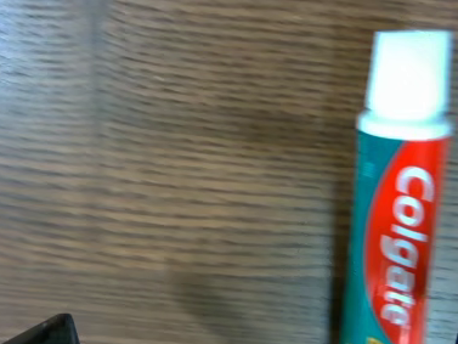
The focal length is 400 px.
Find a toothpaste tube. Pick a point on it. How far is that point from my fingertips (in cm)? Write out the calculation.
Where the fingertips would meet: at (276, 335), depth ≈ 9.5 cm
Toothpaste tube: at (406, 129), depth ≈ 8.9 cm
Ahead = object depth - fingertip depth = 8.9 - 9.5 = -0.6 cm
Right of the fingertips ≈ 2.9 cm
Down from the fingertips ≈ -4.9 cm
Straight-line distance = √(ahead² + right² + down²) = √((-0.6)² + 2.9² + (-4.9)²) = 5.7 cm
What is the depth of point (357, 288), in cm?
11.0
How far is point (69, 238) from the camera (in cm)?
11.7
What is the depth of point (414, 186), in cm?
9.3
